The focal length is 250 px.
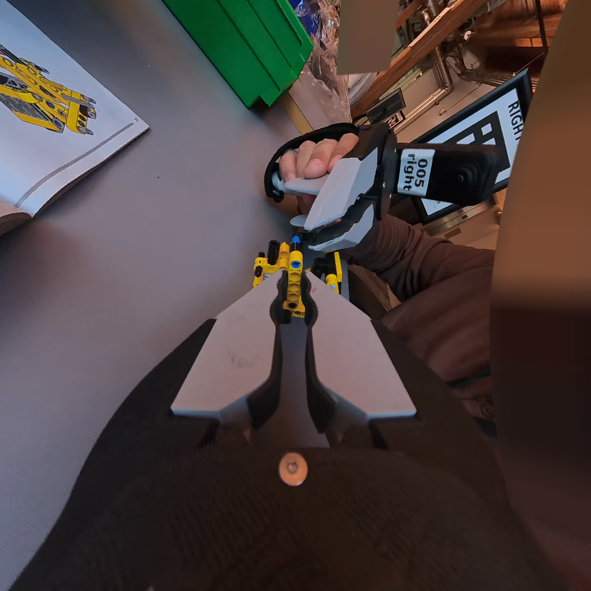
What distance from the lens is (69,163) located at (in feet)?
0.40

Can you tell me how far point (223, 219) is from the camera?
0.20m

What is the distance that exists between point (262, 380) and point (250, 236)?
17.4 cm

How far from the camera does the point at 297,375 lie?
0.635 feet

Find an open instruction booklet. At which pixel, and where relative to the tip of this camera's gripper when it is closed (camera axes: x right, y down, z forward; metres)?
(64, 121), offset (-0.122, -0.077, -0.021)

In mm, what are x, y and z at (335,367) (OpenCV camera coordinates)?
(12, 22, 76)

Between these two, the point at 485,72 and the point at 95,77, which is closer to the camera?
the point at 95,77

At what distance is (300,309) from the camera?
0.15m

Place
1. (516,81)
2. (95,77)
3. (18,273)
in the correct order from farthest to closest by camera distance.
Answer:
(516,81)
(95,77)
(18,273)

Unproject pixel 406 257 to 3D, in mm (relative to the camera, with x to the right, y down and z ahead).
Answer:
(185, -63, 413)

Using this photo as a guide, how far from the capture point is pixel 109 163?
145 mm

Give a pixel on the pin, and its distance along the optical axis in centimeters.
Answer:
(296, 244), 14.2 centimeters

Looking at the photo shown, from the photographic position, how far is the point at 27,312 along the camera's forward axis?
0.303ft

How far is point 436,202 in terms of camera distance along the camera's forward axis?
75.8cm

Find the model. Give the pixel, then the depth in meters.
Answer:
[268, 265], 0.153 meters

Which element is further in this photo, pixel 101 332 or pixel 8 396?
pixel 101 332

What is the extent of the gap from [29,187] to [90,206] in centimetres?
2.4

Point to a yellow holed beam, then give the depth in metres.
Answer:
[294,289], 0.140 metres

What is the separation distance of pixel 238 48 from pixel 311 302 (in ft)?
1.22

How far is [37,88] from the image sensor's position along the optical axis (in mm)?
128

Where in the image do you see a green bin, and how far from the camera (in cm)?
(249, 48), 30.1 cm

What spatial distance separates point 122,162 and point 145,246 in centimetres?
6.0
